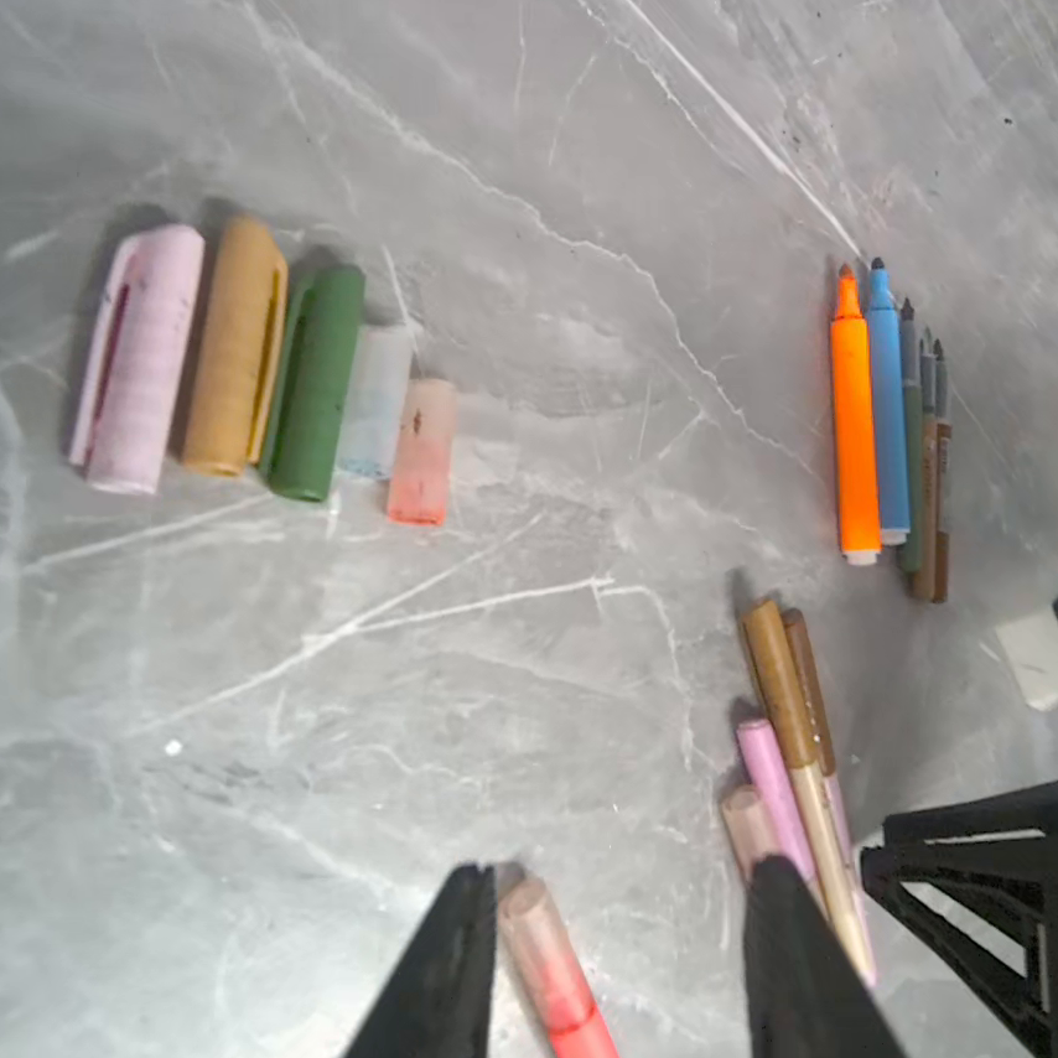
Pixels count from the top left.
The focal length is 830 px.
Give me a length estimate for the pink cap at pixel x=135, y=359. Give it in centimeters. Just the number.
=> 5.6
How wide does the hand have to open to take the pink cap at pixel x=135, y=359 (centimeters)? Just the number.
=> 2.1
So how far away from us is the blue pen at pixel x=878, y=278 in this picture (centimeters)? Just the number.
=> 38.5
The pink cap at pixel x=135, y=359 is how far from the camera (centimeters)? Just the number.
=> 18.2
